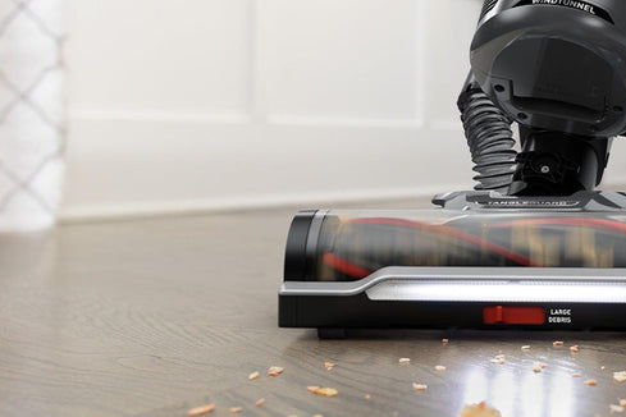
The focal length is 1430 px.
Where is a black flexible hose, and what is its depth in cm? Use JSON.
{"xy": [487, 140], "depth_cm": 123.1}
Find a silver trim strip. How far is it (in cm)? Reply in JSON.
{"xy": [516, 278], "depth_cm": 99.8}
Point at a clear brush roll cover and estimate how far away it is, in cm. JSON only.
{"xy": [520, 241], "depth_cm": 100.9}
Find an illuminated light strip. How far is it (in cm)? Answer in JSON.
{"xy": [513, 291], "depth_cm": 100.0}
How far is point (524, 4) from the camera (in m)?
0.996
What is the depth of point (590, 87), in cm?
101.0
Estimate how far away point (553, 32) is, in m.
0.981
